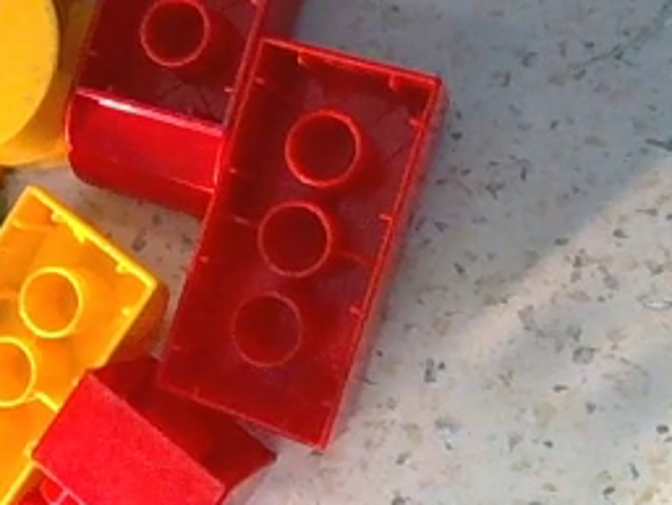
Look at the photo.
1. Where along the depth axis is the legos at pixel <9, 362>, counting from the camera (inches)?
Approx. 7.3 in
2. Would you say the spot at pixel <129, 242> is behind the spot at pixel <179, 385>, depth-wise, from the camera's view?
Yep
3. How far does the spot at pixel <359, 367> lie from the point of view of this shot (inches)?
Approx. 6.9 in
4. What's the distance to the spot at pixel <364, 166> from the camera position (inches)?
Approx. 6.8 in
5. Estimate the distance between the camera and the spot at pixel <513, 231>. (in inches)
Approx. 7.4 in
